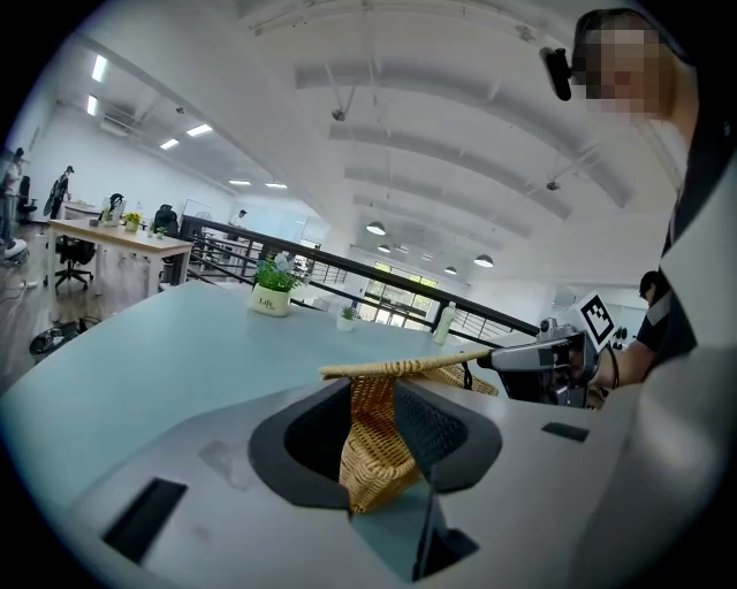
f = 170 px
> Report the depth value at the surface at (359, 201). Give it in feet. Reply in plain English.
The surface at (359, 201) has a depth from the camera of 17.4 ft.
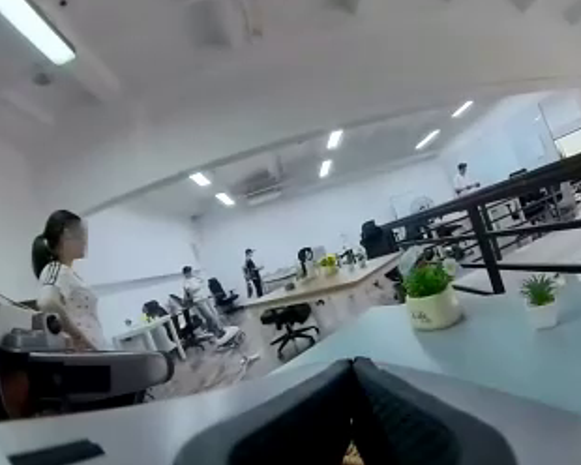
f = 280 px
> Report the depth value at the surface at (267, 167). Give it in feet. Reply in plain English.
The surface at (267, 167) has a depth from the camera of 17.0 ft.
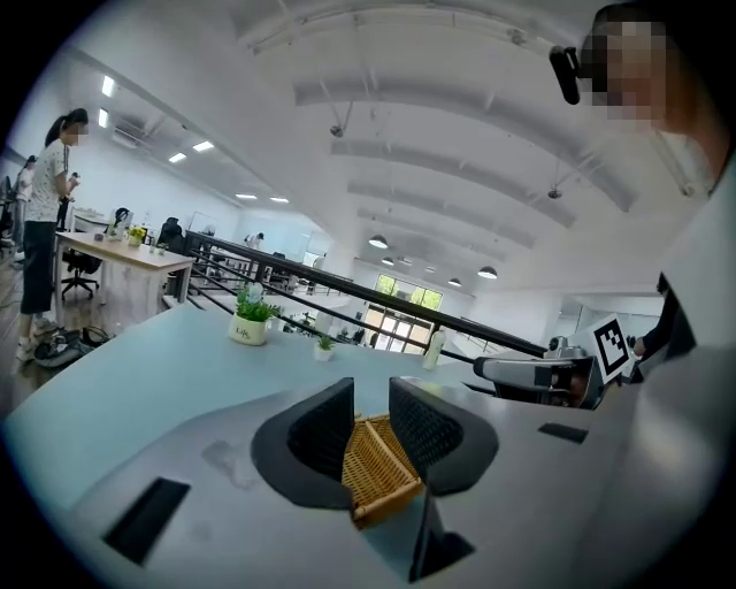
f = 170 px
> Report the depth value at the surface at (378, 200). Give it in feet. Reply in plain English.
The surface at (378, 200) has a depth from the camera of 15.0 ft.
